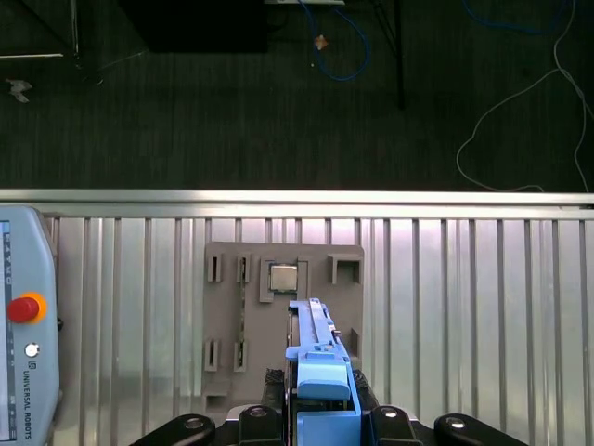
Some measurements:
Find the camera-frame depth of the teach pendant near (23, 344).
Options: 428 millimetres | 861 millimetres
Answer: 428 millimetres
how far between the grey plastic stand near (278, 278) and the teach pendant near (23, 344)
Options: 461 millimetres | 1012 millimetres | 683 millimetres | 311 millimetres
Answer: 311 millimetres
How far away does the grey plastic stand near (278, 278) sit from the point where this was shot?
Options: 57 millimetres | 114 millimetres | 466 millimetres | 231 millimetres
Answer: 466 millimetres
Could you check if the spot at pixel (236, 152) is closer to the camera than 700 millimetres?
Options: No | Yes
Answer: No
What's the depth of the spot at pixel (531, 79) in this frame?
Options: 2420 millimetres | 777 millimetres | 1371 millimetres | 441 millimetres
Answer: 1371 millimetres
